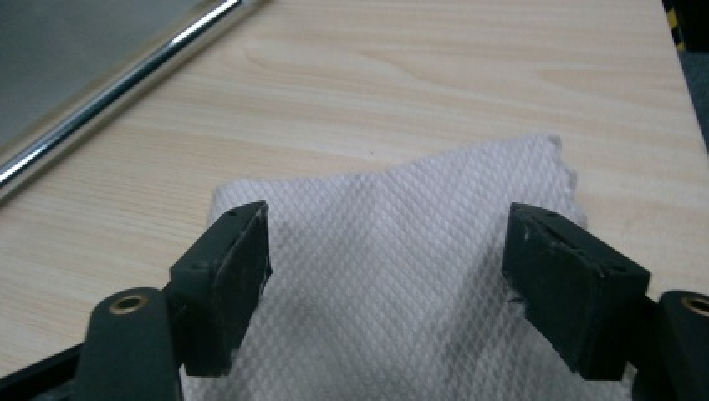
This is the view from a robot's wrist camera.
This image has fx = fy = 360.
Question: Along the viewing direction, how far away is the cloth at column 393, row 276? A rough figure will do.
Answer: 10 centimetres or so.

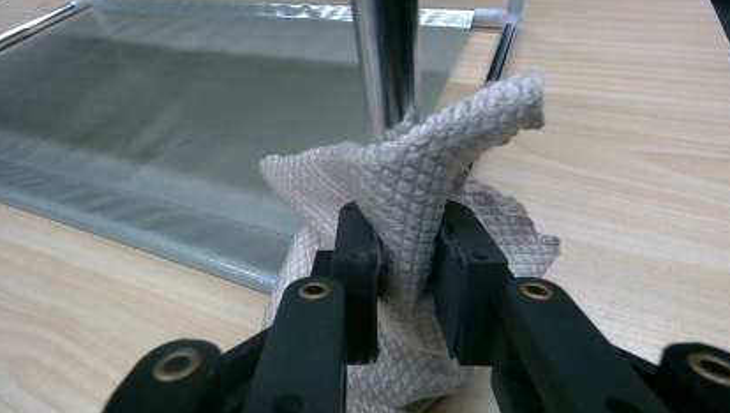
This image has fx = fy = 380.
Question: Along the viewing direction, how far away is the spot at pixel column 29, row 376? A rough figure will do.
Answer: 15 centimetres or so.

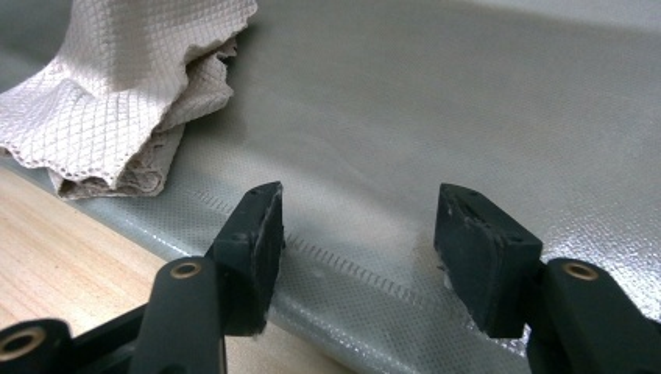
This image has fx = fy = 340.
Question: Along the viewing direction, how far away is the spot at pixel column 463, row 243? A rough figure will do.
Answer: 8 centimetres or so.

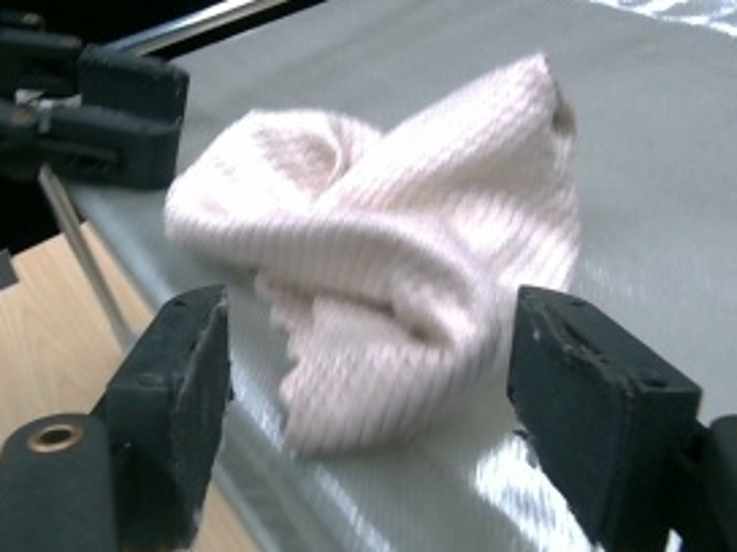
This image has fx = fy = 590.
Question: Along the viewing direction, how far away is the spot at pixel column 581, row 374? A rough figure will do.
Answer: 8 centimetres or so.

